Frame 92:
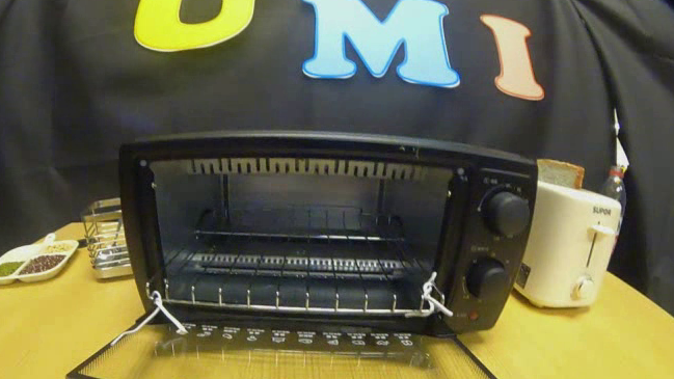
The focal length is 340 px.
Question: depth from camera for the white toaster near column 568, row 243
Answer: roughly 12.2 inches

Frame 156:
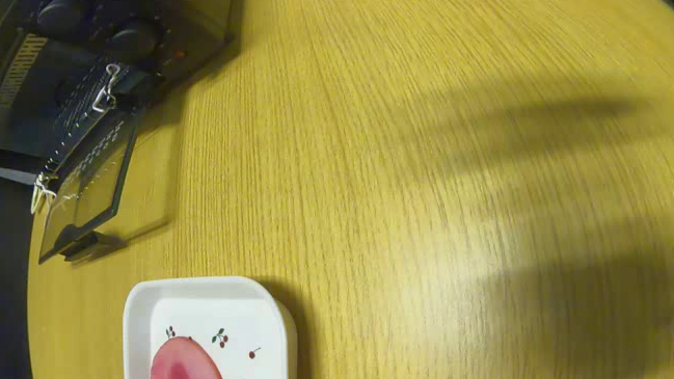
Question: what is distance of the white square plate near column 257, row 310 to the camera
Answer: roughly 5.9 inches

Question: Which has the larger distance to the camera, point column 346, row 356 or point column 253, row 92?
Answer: point column 253, row 92

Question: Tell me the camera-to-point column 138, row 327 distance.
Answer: roughly 6.9 inches

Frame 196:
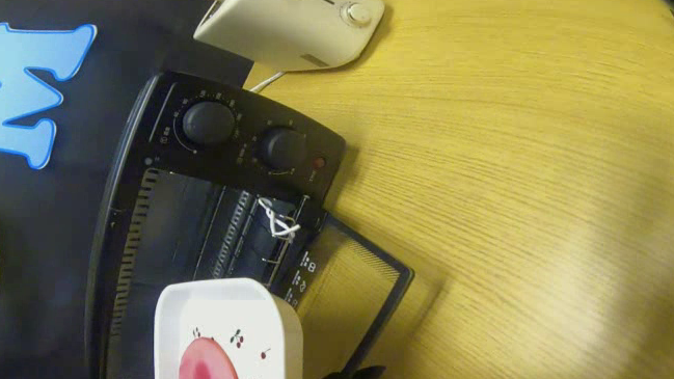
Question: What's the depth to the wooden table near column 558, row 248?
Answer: roughly 6.4 inches

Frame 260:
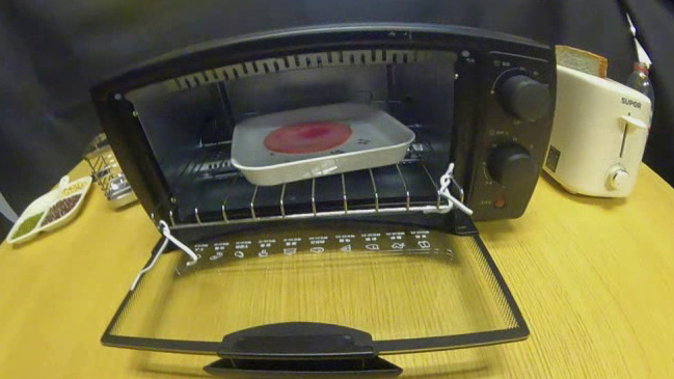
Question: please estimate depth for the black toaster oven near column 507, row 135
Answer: roughly 8.7 inches

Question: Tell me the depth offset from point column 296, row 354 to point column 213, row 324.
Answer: roughly 2.6 inches

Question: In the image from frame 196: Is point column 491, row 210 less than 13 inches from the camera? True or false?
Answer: true

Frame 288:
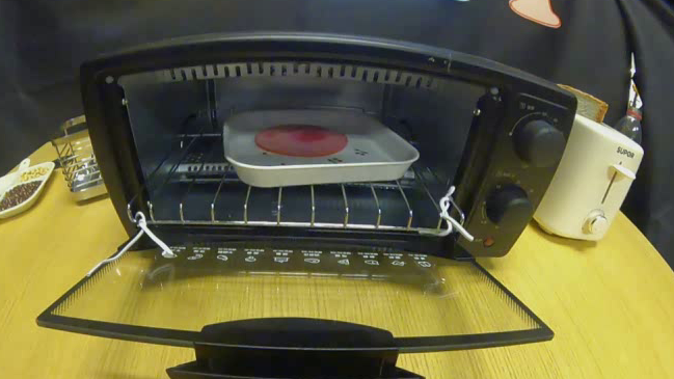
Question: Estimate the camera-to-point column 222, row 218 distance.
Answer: roughly 8.7 inches

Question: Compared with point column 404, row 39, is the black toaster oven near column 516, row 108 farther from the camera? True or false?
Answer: false

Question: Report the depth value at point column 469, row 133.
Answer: roughly 8.6 inches

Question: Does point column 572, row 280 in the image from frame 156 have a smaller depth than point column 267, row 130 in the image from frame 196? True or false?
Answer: true

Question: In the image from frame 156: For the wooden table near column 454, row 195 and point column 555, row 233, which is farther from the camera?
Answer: the wooden table near column 454, row 195

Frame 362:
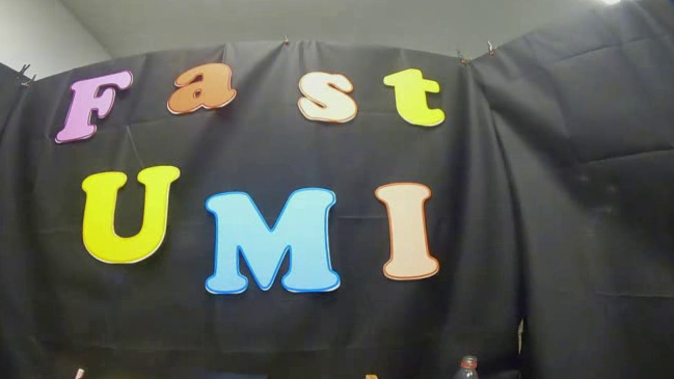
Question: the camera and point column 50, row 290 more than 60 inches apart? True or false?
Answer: false

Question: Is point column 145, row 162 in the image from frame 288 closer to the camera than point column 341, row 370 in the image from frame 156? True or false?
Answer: false

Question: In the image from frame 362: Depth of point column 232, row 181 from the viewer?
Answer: roughly 35.6 inches

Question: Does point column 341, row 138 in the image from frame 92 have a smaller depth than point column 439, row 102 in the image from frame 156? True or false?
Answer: false

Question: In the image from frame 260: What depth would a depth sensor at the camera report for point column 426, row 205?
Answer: roughly 9.2 inches

